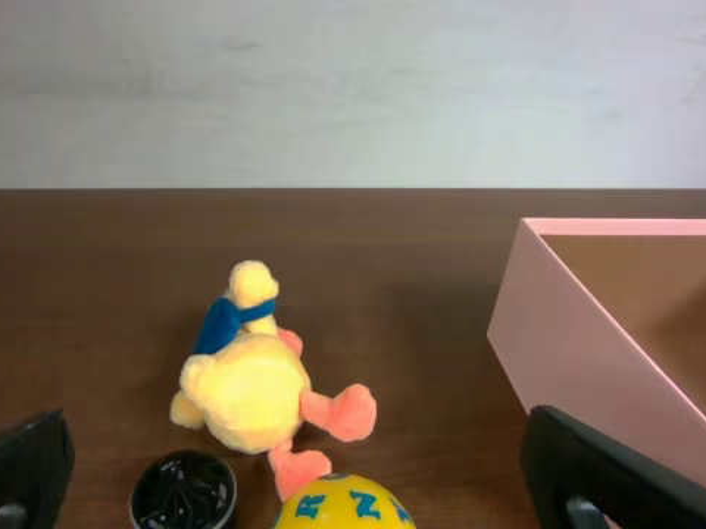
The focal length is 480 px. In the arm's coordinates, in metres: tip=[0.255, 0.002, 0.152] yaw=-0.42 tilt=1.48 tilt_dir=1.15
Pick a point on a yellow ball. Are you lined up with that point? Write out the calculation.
Yellow ball: pixel (343, 501)
Where the gripper would land if lowered vertically: below the image
Gap right in the image: about 0.019 m
Gap up in the image: about 0.048 m
Image right, in the arm's axes = (cos(yaw), sin(yaw)) = (cos(-0.42), sin(-0.42)) = (0.913, -0.408)
Image up, in the arm's axes = (-sin(yaw), cos(yaw)) = (0.408, 0.913)
Move = gap right * image right + gap up * image up = 0.019 * (0.913, -0.408) + 0.048 * (0.408, 0.913) = (0.037, 0.036) m
Goal = tip + move = (0.255, 0.002) + (0.037, 0.036) = (0.292, 0.038) m
Distance to move = sqrt(0.037^2 + 0.036^2) = 0.052 m
Lined up (within 0.02 m)? 0.052 >= 0.02, so no
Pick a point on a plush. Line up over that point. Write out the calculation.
Plush: pixel (247, 396)
Where the gripper would land if lowered vertically: below the image
Gap right in the image: about -0.026 m
Gap up in the image: about 0.118 m
Image right, in the arm's axes = (cos(yaw), sin(yaw)) = (cos(-0.42), sin(-0.42)) = (0.913, -0.408)
Image up, in the arm's axes = (-sin(yaw), cos(yaw)) = (0.408, 0.913)
Move = gap right * image right + gap up * image up = -0.026 * (0.913, -0.408) + 0.118 * (0.408, 0.913) = (0.024, 0.118) m
Goal = tip + move = (0.255, 0.002) + (0.024, 0.118) = (0.279, 0.120) m
Distance to move = sqrt(0.024^2 + 0.118^2) = 0.120 m
Lined up already (within 0.02 m)? 0.120 >= 0.02, so no
